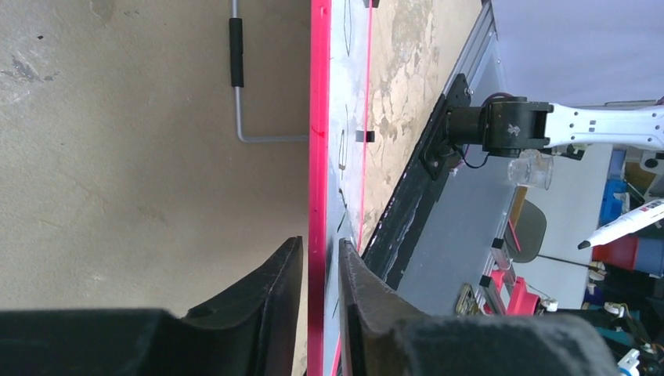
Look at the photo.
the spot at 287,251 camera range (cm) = 12
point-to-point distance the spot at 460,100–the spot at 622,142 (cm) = 25
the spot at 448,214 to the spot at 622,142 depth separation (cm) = 17
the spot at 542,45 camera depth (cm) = 70
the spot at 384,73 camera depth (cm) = 44
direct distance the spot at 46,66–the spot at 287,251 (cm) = 19
